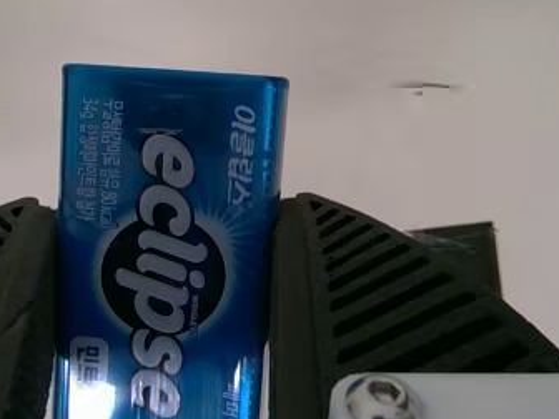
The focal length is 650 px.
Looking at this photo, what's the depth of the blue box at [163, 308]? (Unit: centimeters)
That's 11.4 centimeters.
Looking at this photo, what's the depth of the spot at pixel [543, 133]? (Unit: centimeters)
That's 27.5 centimeters.
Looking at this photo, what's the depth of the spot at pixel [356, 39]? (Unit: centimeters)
That's 25.4 centimeters.
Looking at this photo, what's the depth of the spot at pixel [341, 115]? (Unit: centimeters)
That's 25.5 centimeters.
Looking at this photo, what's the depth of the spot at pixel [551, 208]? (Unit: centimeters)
That's 27.8 centimeters.
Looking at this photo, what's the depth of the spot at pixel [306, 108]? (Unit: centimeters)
That's 25.2 centimeters.
